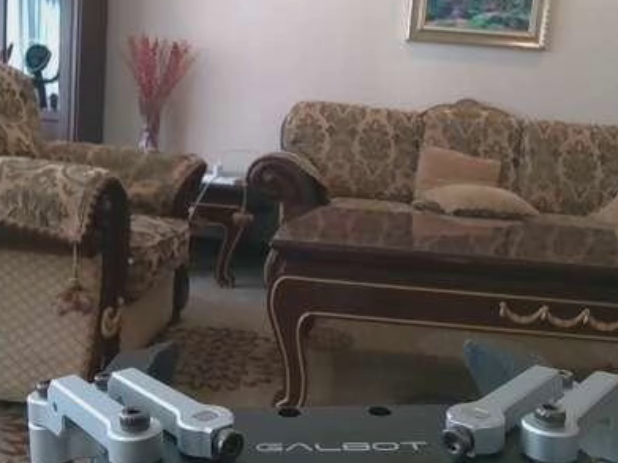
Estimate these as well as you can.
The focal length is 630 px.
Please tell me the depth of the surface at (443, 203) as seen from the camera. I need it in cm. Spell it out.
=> Two hundred eighty-eight centimetres.
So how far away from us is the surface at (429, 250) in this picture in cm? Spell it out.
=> One hundred sixty-six centimetres.
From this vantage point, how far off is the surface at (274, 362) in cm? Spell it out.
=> Two hundred fourteen centimetres.
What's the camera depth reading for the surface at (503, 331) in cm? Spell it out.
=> One hundred sixty-eight centimetres.
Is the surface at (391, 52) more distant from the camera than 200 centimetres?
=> Yes.
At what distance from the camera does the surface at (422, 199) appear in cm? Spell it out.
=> Three hundred nine centimetres.
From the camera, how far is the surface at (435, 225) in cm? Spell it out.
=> Two hundred seventeen centimetres.
